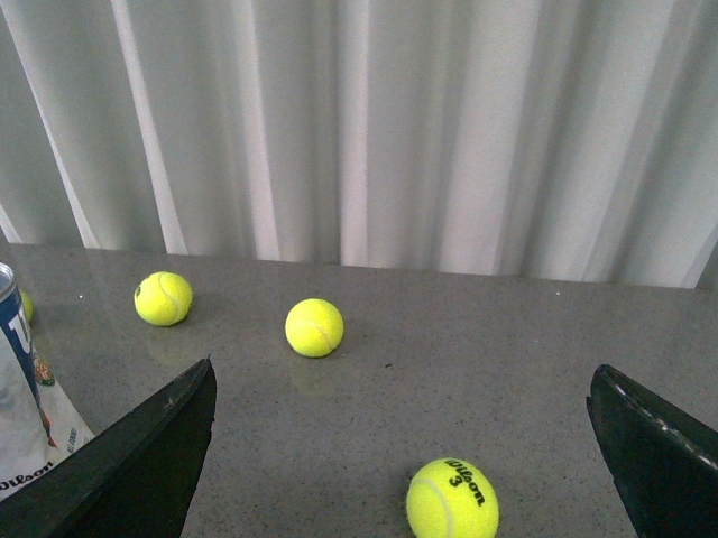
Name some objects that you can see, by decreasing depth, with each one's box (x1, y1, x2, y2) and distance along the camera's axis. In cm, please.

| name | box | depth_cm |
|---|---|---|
| yellow tennis ball | [135, 271, 193, 326] | 54.4 |
| yellow tennis ball | [285, 298, 344, 358] | 50.1 |
| yellow tennis ball | [406, 457, 499, 538] | 31.1 |

